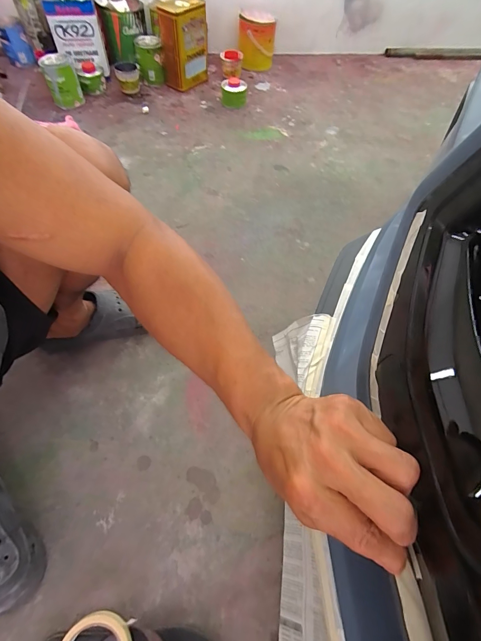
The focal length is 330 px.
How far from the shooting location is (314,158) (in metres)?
1.109

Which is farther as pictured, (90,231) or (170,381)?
(170,381)

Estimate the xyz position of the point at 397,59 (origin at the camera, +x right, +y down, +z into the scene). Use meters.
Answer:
(0.728, -1.209, 1.521)

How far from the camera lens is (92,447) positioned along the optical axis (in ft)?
1.991

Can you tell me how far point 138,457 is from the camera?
23.89 inches

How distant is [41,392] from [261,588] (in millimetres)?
543

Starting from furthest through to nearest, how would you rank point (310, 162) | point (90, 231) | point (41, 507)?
1. point (310, 162)
2. point (41, 507)
3. point (90, 231)

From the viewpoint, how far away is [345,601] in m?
0.350

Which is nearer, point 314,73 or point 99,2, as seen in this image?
point 99,2

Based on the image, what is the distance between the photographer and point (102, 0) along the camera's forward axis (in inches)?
47.54

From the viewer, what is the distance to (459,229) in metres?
0.203

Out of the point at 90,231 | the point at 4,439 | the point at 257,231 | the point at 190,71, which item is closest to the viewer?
the point at 90,231

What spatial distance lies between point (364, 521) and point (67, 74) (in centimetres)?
157.6

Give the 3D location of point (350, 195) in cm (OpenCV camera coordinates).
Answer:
(34.0, -38.8, 101.5)

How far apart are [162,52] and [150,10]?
0.581 ft

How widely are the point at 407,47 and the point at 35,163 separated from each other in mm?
2028

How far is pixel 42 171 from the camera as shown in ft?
0.737

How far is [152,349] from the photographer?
0.726 metres

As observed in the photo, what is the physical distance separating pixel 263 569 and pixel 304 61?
6.027 ft

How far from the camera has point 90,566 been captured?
512 mm

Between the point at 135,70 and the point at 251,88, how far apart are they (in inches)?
17.89

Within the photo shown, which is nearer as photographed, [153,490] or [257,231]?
[153,490]

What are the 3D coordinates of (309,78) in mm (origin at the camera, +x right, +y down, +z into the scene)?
(297, -1036, 1406)
